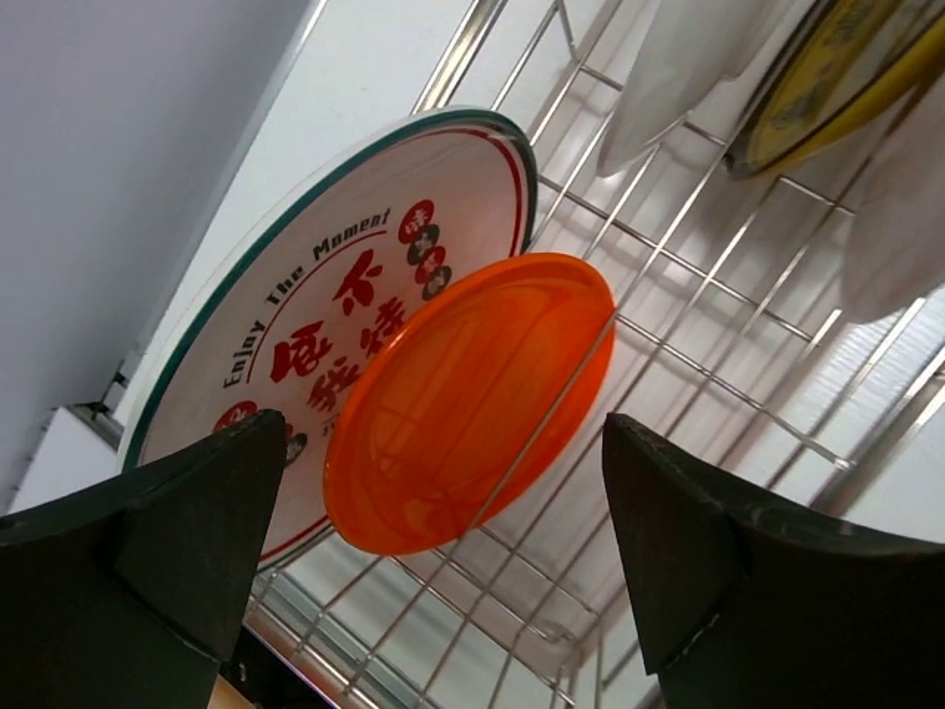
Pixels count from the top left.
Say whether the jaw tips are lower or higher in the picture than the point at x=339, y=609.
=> higher
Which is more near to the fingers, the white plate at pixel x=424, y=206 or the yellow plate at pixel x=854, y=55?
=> white plate
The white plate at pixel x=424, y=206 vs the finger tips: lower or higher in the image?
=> higher
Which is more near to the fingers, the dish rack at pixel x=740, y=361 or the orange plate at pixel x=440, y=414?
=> orange plate
